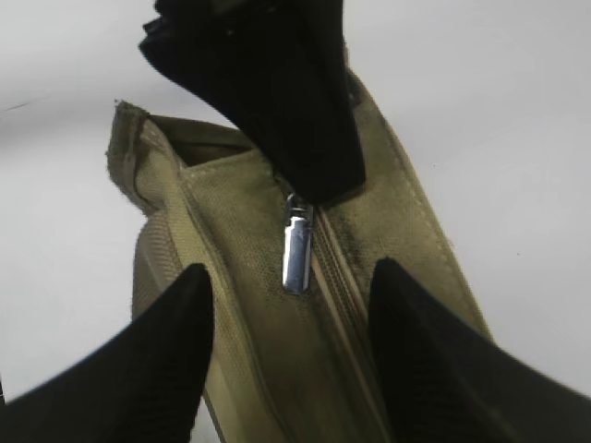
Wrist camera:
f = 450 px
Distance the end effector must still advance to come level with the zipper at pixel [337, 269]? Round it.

0.02 meters

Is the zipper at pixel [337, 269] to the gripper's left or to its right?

right

